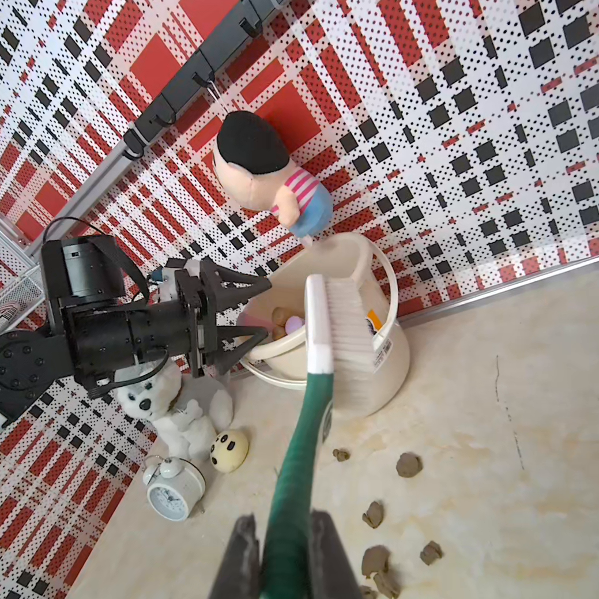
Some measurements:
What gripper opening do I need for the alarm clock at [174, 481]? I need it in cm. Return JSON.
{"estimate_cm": 9}
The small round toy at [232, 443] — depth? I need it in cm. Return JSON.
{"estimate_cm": 64}
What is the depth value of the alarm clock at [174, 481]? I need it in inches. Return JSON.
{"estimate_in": 24}
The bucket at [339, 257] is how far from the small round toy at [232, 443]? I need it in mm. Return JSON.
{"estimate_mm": 331}
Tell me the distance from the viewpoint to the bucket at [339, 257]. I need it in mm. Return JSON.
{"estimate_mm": 552}
